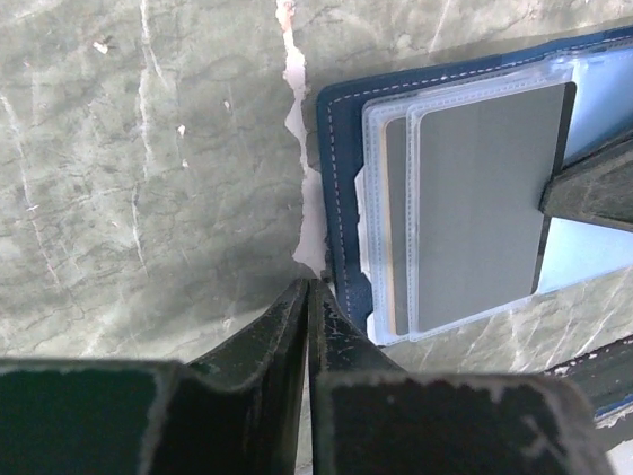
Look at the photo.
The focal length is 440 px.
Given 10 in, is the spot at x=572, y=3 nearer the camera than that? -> yes
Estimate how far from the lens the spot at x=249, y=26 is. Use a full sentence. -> In camera coordinates, the spot at x=249, y=26 has a depth of 4.3 in.
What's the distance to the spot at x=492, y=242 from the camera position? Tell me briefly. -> The depth of the spot at x=492, y=242 is 6.1 in.
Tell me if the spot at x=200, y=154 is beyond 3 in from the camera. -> yes
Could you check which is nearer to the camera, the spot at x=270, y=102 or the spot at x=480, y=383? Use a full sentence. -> From the camera's viewpoint, the closer of the spot at x=270, y=102 and the spot at x=480, y=383 is the spot at x=480, y=383.
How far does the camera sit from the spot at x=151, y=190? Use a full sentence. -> Relative to the camera, the spot at x=151, y=190 sits at a depth of 4.7 in.
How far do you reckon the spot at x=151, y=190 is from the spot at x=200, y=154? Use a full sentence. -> The spot at x=151, y=190 and the spot at x=200, y=154 sit about 0.6 in from each other.
